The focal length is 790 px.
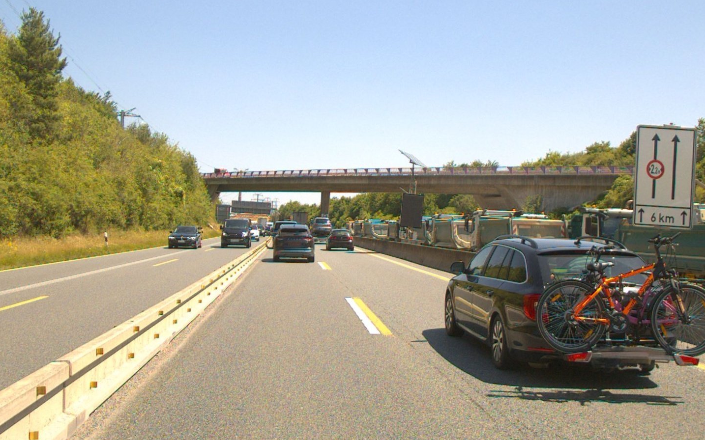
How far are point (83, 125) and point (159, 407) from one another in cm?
6067

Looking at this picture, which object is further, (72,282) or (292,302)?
(72,282)

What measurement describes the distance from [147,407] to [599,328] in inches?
165

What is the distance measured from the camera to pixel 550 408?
7.21 m

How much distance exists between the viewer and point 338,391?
7369 mm

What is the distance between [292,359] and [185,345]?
5.45 ft

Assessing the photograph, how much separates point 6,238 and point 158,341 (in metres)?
28.9

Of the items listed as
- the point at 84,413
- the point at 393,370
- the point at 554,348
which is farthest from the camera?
the point at 393,370

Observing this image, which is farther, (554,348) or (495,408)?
(554,348)

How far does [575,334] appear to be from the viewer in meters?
7.78

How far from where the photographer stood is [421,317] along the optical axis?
13.9 m

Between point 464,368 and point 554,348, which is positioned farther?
point 464,368

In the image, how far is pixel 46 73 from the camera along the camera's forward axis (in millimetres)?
51065

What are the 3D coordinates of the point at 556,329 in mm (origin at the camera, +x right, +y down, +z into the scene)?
(1845, 949, 7275)

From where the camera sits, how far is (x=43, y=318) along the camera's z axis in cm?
1235

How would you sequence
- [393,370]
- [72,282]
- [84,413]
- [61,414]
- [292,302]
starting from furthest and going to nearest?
[72,282], [292,302], [393,370], [84,413], [61,414]

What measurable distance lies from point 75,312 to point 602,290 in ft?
30.9

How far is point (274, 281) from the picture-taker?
72.4 feet

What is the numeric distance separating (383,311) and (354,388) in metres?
7.06

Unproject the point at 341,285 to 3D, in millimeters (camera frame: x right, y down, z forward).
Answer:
(-292, 1666, 21362)

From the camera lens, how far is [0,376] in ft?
25.0

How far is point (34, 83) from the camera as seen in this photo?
161ft

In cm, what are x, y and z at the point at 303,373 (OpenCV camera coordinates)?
(-52, 153, 825)
